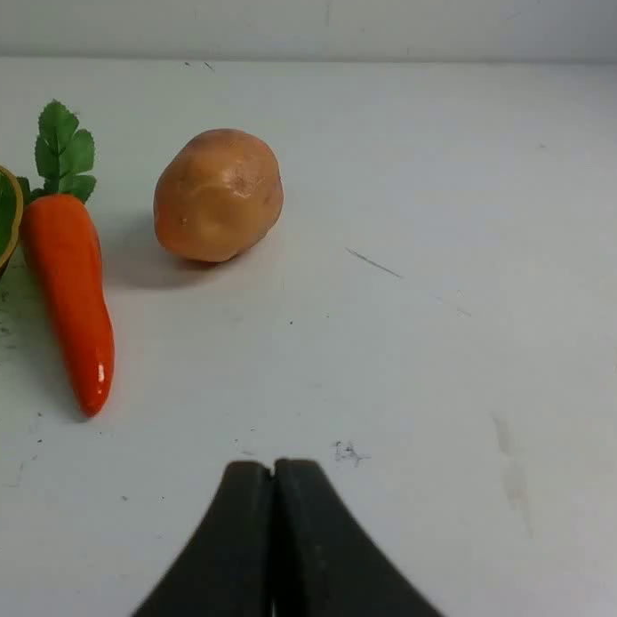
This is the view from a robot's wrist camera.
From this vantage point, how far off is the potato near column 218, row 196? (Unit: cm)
41.0 centimetres.
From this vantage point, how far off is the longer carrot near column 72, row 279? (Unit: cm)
38.2 centimetres.
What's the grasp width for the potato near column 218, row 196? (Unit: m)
0.082 metres.
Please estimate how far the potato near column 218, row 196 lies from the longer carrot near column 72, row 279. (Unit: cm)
8.6 centimetres.
